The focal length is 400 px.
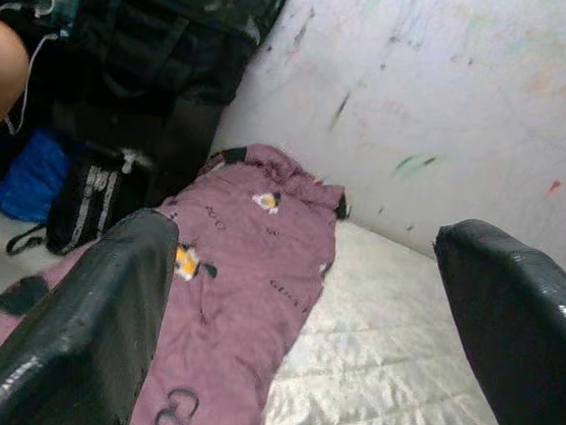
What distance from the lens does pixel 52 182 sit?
1.287 meters

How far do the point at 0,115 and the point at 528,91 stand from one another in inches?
54.17

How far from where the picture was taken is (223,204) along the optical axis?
1042 mm

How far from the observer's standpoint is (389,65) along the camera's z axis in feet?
4.214

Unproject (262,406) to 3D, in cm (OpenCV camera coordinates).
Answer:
(-2.8, 25.9, 53.0)

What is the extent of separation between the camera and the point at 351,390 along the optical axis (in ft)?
2.144

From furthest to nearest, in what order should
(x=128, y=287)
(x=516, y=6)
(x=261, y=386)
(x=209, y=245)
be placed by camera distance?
(x=516, y=6)
(x=209, y=245)
(x=261, y=386)
(x=128, y=287)

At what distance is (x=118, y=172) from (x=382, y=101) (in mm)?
864

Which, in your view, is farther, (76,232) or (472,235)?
(76,232)

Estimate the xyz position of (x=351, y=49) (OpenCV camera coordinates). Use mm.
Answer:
(222, -525, 1295)

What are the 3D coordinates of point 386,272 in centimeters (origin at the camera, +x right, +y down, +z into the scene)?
(29.1, 16.8, 113.3)

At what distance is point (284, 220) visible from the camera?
1095mm

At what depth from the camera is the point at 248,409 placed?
19.62 inches

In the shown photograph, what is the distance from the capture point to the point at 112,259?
0.070 m

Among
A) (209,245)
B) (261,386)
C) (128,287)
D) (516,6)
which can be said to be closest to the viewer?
(128,287)

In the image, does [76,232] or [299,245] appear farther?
[76,232]

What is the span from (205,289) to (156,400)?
0.847 feet

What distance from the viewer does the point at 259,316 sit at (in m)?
0.693

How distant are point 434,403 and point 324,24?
3.678 ft

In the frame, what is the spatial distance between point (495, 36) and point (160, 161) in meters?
1.062

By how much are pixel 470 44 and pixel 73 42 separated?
3.752 ft

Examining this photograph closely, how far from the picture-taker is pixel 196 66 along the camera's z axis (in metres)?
1.024

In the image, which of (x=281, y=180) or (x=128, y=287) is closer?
(x=128, y=287)
